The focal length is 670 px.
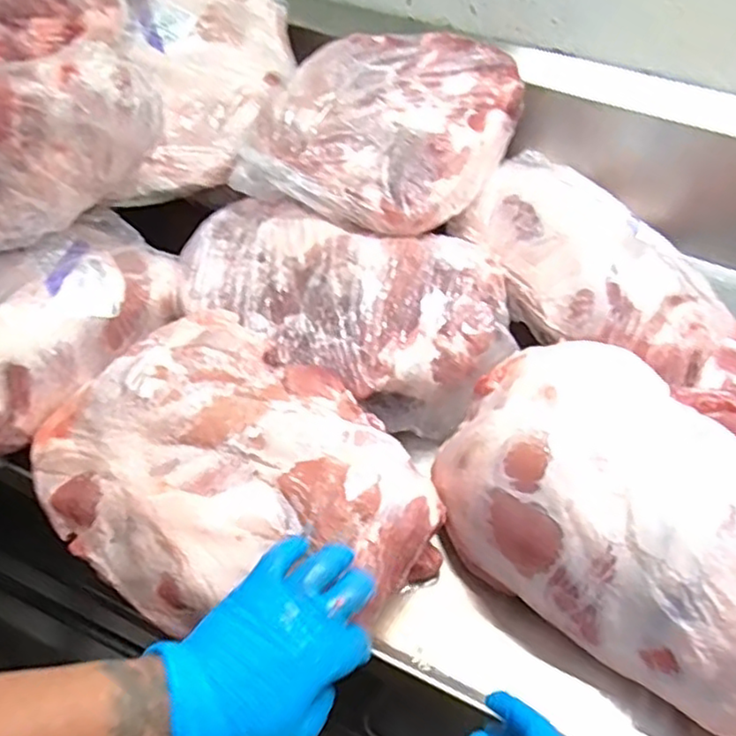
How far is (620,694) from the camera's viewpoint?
20.99 inches

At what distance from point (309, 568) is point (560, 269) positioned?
0.422 meters

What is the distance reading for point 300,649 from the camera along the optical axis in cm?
42.1

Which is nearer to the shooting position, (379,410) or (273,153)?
(379,410)

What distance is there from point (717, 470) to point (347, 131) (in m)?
0.490

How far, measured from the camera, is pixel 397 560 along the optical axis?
50.9 centimetres

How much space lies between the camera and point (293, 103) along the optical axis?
29.04 inches

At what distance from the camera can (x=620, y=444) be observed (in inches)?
20.08

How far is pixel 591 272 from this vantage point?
2.240ft

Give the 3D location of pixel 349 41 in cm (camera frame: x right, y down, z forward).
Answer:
(-2.2, -38.8, 79.3)

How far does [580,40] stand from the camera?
828 millimetres

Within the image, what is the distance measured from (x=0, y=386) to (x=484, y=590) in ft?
1.489

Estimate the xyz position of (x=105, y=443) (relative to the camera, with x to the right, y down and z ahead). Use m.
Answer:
(-0.222, 0.064, 0.562)

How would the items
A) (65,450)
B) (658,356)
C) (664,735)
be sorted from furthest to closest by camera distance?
(658,356) > (65,450) > (664,735)

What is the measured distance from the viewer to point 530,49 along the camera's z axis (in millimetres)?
863

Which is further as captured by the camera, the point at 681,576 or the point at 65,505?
the point at 65,505

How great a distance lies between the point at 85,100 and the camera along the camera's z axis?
546 mm

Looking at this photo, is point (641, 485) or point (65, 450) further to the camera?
point (65, 450)

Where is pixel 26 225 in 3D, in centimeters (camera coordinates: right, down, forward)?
(-30.3, -12.6, 59.1)

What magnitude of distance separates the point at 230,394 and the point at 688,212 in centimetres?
67.9

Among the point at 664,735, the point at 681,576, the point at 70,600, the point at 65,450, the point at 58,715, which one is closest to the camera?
the point at 58,715

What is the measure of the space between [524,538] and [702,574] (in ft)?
0.405

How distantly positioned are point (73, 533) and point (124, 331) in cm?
21.1
